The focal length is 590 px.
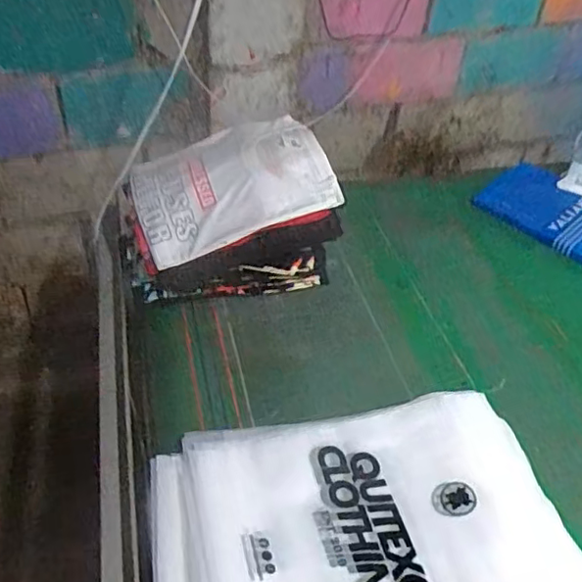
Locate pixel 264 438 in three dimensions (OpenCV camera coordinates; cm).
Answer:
(-3.2, 17.3, 70.4)

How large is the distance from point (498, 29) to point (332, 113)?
2.424ft

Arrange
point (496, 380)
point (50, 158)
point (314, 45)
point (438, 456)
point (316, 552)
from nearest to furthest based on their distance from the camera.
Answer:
point (316, 552)
point (438, 456)
point (496, 380)
point (50, 158)
point (314, 45)

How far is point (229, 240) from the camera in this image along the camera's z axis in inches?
32.42

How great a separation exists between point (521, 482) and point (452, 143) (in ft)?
5.980

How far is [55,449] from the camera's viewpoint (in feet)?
6.164

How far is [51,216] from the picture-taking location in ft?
5.559

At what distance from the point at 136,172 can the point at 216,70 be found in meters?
0.709

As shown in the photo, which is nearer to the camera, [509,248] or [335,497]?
[335,497]

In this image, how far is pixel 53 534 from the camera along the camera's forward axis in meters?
1.815

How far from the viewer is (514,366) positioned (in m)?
0.874

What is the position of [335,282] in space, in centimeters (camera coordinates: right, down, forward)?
(7.1, -1.4, 95.5)

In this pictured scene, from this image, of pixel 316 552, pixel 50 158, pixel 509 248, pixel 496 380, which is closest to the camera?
pixel 316 552

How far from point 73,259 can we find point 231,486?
129.5cm

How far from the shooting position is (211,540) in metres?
0.625

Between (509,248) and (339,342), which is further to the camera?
(509,248)

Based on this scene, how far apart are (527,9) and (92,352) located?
190.1cm

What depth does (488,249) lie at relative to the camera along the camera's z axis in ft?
3.519

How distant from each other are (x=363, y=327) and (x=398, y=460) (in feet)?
0.857

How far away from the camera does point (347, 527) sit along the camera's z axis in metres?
0.641

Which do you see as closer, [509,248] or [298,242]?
[298,242]

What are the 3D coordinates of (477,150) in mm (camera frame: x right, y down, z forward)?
(716, -541, 2280)

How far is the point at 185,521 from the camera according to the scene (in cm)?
64.2
